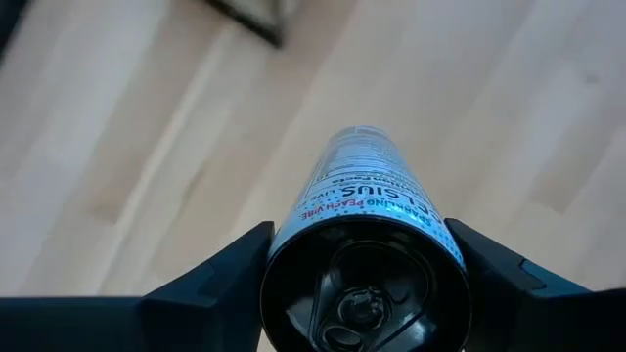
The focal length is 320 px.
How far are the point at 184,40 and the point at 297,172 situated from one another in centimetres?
15.4

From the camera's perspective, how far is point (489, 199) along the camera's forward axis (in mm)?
308

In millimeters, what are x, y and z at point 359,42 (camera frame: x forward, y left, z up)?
(287, -40, 125)

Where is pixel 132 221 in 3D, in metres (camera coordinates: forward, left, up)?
(0.289, 0.169, -0.039)

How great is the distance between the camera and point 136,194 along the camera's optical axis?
0.287m

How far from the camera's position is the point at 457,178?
304 mm

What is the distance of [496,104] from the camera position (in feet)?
0.984

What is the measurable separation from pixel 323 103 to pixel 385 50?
0.075 meters

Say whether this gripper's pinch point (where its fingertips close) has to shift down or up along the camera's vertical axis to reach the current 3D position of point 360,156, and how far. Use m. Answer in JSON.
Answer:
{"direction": "up", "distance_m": 0.028}

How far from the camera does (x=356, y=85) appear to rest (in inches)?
11.43

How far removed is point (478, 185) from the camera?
12.05 inches

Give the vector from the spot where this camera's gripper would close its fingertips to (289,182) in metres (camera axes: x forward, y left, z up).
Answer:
(0.185, 0.035, 0.016)

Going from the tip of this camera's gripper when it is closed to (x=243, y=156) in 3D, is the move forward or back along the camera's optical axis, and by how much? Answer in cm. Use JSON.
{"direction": "forward", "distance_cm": 18.0}

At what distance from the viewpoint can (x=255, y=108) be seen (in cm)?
28.7

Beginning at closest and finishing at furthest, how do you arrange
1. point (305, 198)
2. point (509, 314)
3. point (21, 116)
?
point (509, 314)
point (305, 198)
point (21, 116)

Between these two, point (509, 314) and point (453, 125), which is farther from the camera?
point (453, 125)

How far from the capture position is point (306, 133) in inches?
11.48

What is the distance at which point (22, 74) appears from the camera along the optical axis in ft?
0.891

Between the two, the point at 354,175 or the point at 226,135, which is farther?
the point at 226,135

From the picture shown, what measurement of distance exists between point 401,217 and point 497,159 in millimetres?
276

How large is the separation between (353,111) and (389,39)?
7.4 cm

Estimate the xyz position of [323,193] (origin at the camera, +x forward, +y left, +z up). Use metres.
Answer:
(0.092, -0.002, -0.004)

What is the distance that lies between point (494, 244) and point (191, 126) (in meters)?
0.266

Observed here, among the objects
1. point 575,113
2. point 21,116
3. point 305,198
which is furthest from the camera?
point 575,113

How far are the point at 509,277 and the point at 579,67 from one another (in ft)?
1.125

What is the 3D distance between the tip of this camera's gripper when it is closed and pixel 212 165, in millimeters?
210
